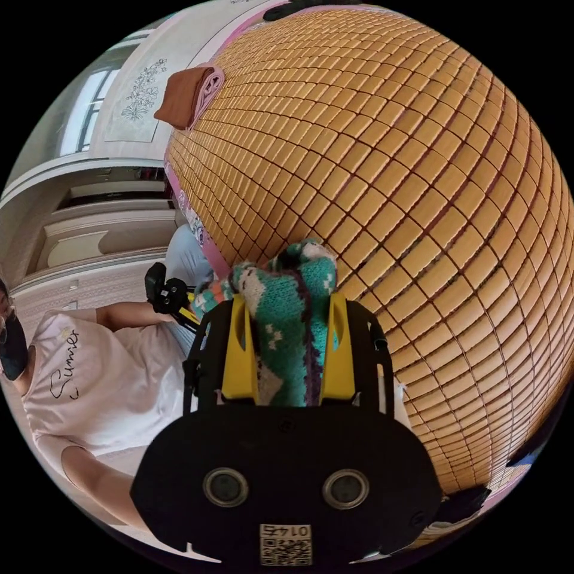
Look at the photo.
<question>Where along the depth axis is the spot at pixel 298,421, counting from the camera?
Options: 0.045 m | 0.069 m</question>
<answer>0.045 m</answer>
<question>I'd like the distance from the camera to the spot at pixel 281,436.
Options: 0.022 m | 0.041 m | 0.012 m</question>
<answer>0.041 m</answer>
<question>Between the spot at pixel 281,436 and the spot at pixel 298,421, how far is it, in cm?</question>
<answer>0.7 cm.</answer>
